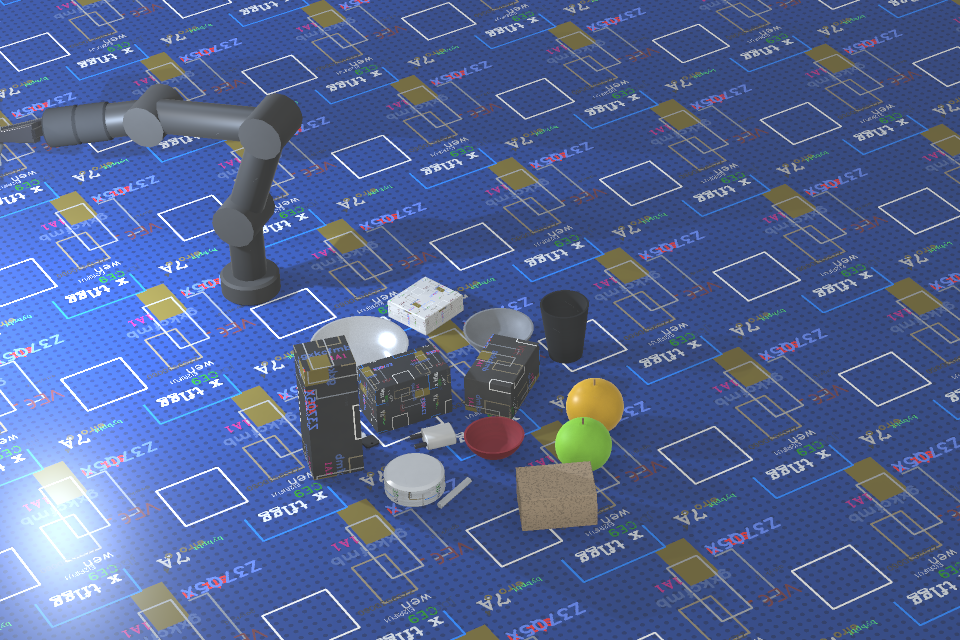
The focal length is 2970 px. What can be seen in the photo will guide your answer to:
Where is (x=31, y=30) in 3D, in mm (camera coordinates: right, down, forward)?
(-793, -512, 5247)

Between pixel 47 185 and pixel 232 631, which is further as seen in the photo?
pixel 47 185

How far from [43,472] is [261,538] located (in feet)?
1.176

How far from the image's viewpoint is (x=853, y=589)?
3.946m

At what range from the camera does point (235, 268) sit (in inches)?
177.99

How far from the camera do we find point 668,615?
3.918 meters

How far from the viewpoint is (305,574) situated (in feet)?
13.169

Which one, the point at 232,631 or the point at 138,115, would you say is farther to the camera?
the point at 138,115

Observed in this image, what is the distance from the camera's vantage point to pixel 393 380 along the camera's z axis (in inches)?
166.57

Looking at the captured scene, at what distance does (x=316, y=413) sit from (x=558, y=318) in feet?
1.382

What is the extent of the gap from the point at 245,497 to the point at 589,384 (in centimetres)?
51.2

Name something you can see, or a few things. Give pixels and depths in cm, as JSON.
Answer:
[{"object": "bowl", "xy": [494, 437], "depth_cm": 423.4}]

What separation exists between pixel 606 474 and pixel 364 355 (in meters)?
0.457

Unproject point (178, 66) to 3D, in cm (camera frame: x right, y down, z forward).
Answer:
(-52.1, -43.8, 512.5)

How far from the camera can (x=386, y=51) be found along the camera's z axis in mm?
5140

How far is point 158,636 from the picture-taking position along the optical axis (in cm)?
392.3

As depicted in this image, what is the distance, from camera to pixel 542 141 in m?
4.883

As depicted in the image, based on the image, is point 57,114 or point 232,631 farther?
point 57,114
